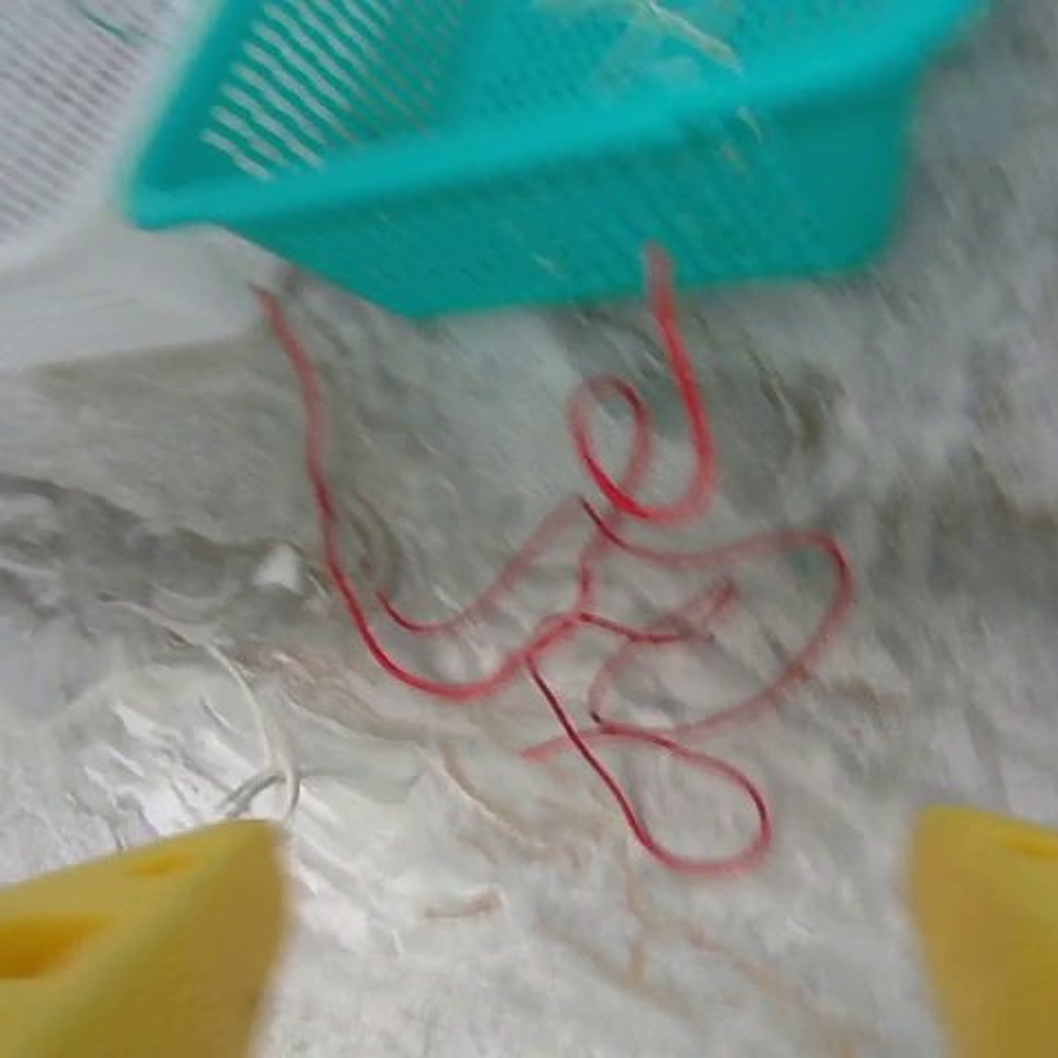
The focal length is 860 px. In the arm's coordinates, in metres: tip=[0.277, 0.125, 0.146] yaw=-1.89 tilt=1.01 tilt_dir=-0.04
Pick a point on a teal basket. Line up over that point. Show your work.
Teal basket: pixel (446, 155)
Where the gripper would land: (825, 933)
Error right in the image ≈ -0.044 m
Error up in the image ≈ 0.166 m
Image right, in the arm's axes = (cos(yaw), sin(yaw)) = (cos(-1.89), sin(-1.89)) = (-0.314, -0.949)
Image up, in the arm's axes = (-sin(yaw), cos(yaw)) = (0.949, -0.314)
Move = error right × image right + error up × image up = -0.044 × (-0.314, -0.949) + 0.166 × (0.949, -0.314) = (0.171, -0.010) m
New position = tip + move = (0.277, 0.125) + (0.171, -0.010) = (0.448, 0.115) m
Distance to move = √(0.171² + (-0.010)²) = 0.171 m
Already lined up (within 0.02 m)? 0.171 ≥ 0.02, so no
